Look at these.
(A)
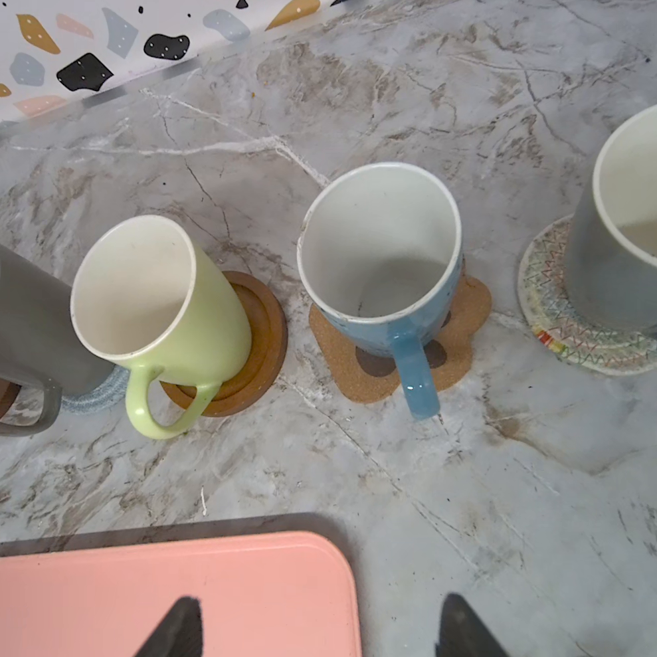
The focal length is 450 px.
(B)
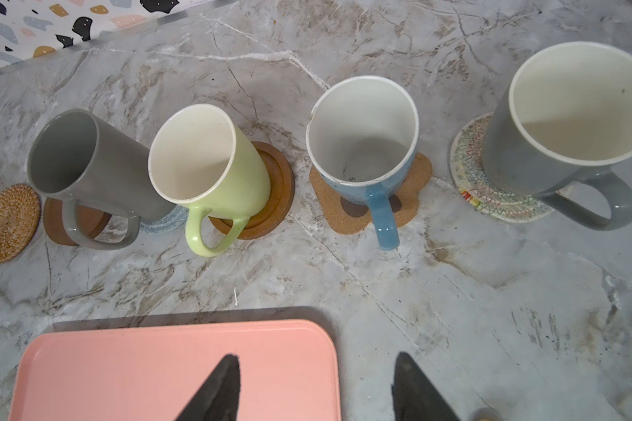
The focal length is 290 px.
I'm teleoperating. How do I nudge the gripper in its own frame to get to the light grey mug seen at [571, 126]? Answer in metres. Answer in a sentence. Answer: Head 0.206 m to the right, 0.035 m up and 0.168 m forward.
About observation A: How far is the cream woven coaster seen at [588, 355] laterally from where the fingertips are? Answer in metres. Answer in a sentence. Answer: I'd say 0.169 m to the right.
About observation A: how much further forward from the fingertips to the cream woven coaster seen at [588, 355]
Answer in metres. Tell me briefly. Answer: 0.185 m ahead.
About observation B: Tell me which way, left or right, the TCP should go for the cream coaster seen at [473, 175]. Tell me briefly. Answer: My answer: right.
